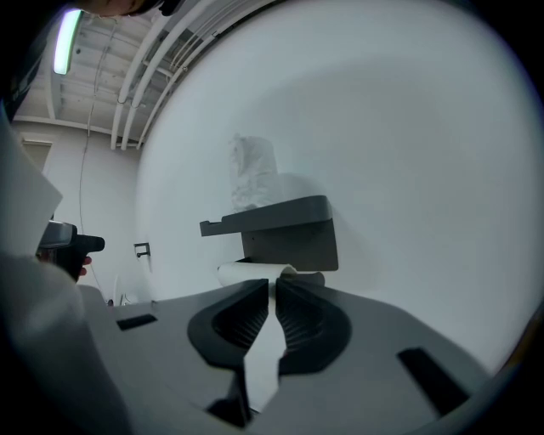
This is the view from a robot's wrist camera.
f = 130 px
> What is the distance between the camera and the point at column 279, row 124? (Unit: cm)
Its depth is about 20.2 cm.
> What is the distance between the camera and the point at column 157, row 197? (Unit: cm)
Its depth is about 54.8 cm.
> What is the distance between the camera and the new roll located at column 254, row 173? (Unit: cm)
Its depth is about 13.6 cm.
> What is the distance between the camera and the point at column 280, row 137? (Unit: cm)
Its depth is about 20.1 cm.
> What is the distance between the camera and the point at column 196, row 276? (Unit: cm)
Its depth is about 34.0 cm.
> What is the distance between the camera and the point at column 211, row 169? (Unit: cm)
Its depth is about 29.4 cm.
